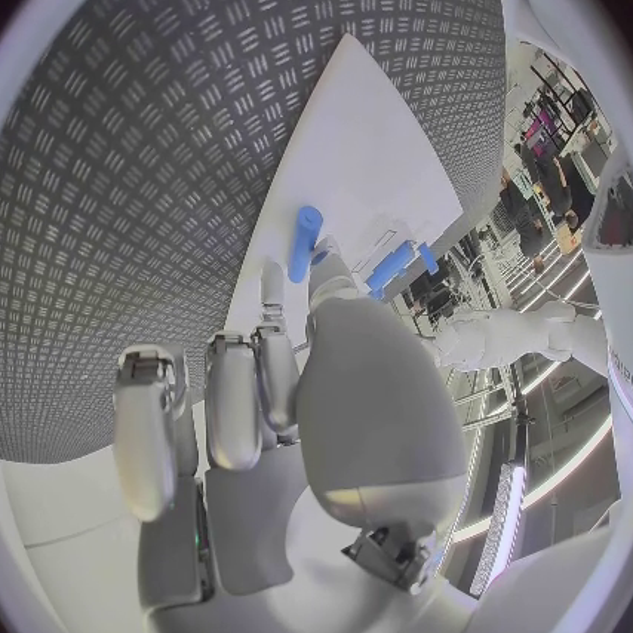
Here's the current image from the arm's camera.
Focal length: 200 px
(1) Depth of the point at x=355, y=114 from the viewer?
Solution: 7.5 cm
(2) What's the front-to-back distance from the point at x=223, y=186 to the point at x=485, y=356, relative to the camera?
Solution: 27.5 cm
(3) Is the camera closer to the point at x=460, y=172 than to the point at x=414, y=122? Return a boolean.
Solution: False
(4) depth of the point at x=309, y=189
Solution: 10.1 cm
